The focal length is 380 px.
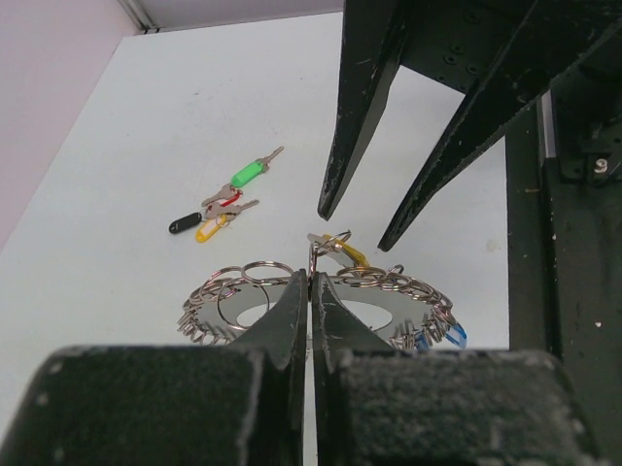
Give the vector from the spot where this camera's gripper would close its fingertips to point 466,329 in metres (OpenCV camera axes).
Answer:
(0.149, 0.073, 0.216)

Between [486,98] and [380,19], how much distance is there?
4.1cm

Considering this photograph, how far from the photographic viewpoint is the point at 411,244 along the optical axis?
419 mm

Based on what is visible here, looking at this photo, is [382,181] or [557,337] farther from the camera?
[382,181]

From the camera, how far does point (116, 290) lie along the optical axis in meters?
0.489

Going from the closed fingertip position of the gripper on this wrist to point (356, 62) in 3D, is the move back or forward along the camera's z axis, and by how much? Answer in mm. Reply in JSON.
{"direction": "back", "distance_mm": 22}

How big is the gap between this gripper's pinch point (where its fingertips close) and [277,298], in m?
0.029

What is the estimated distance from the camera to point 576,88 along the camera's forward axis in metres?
0.405

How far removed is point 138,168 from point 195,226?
0.550 ft

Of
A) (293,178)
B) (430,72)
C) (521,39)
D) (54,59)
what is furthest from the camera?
(54,59)

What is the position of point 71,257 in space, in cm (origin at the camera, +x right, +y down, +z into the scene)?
(-34.5, 3.1, 53.4)

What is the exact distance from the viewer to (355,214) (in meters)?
0.453

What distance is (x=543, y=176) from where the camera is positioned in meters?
0.421

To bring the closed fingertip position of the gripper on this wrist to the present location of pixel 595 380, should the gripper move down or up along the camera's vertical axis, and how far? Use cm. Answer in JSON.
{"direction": "down", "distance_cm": 10.5}

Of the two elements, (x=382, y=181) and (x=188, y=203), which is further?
(x=188, y=203)

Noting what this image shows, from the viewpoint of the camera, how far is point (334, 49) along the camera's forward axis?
59.9 cm

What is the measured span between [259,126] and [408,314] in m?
0.435

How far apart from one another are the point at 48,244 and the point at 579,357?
675mm

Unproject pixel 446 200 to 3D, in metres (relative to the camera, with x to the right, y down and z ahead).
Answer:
(0.151, -0.040, 0.433)

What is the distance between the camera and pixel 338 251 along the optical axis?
0.566 ft

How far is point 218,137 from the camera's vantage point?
572 millimetres

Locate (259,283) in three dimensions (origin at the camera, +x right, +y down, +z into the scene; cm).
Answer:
(-2.4, 2.1, 16.8)

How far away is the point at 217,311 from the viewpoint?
0.188 meters

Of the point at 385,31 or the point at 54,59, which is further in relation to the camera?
the point at 54,59

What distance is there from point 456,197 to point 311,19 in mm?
428

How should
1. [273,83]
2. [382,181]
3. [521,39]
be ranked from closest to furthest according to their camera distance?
[521,39] → [382,181] → [273,83]

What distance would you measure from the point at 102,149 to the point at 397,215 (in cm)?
62.8
